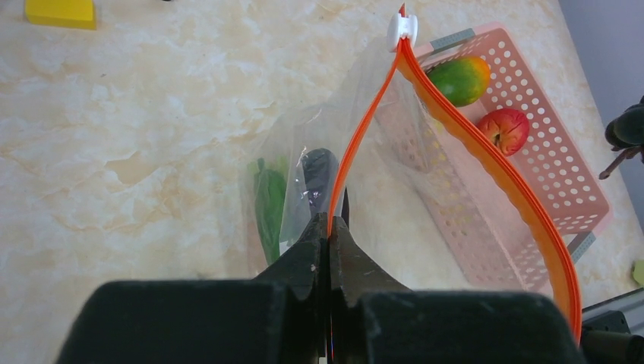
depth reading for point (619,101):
631mm
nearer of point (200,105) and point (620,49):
point (200,105)
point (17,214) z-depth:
261mm
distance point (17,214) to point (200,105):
176mm
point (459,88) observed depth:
415mm
